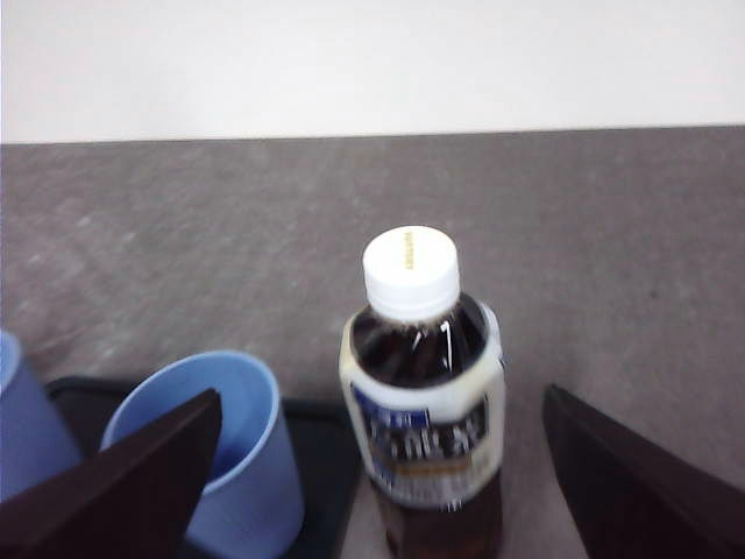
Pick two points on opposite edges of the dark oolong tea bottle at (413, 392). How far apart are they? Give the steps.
Real size ≈ 5.9 cm
Opposite edges: (342, 392), (505, 392)
Apparent size = 505 - 342 = 163 px
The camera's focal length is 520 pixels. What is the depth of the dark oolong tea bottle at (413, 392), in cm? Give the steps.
Depth = focal length · real size / apparent size = 520 · 5.9 / 163 = 18.8 cm
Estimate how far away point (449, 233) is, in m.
0.50
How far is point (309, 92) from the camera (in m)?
0.65
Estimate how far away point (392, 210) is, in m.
0.54
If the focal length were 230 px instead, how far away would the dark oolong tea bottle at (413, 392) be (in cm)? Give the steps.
Depth = focal length · real size / apparent size = 230 · 5.9 / 163 = 8.3 cm
